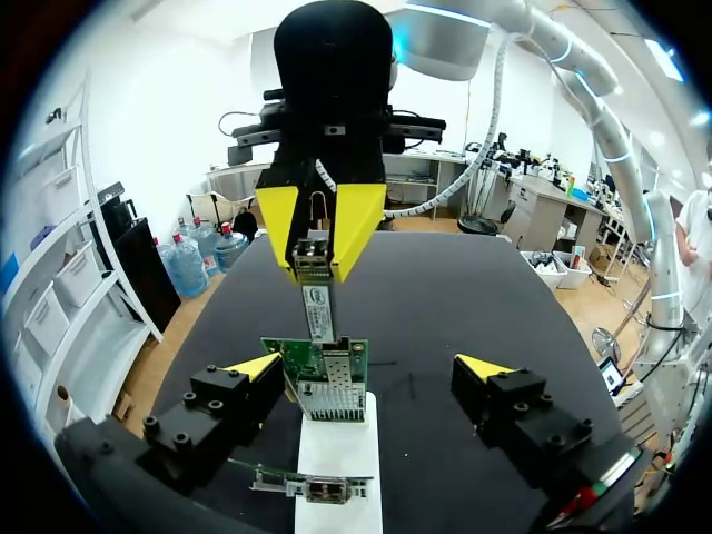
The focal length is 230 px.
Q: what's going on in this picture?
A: a robot gripper with yellow fingertips holds a small metal module over a green circuit board on a dark table, with a cluttered lab or workshop behind it.
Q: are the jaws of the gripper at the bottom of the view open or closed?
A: open, spread wide apart
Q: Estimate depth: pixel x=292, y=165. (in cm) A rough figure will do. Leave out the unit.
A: 13
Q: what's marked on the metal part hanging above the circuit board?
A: a white label with printing
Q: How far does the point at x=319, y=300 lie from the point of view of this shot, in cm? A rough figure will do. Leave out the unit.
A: 11
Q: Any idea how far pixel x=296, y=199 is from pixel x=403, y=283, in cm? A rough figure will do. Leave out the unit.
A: 32
